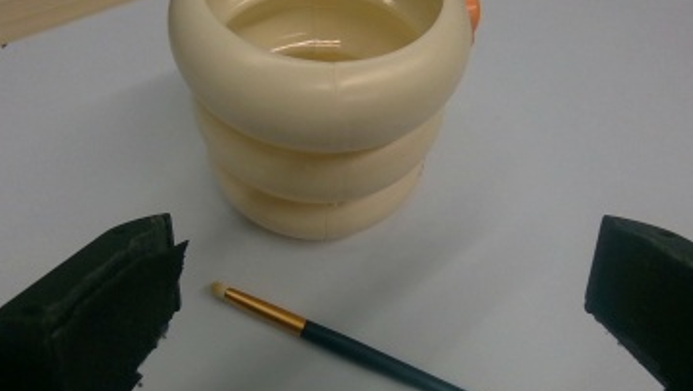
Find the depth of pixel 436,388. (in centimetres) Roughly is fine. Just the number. 17
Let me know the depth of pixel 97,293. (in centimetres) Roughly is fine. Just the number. 6
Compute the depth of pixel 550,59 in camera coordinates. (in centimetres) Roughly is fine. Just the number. 28
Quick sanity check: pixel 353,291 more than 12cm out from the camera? Yes.
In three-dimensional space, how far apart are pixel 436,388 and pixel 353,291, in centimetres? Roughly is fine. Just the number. 5
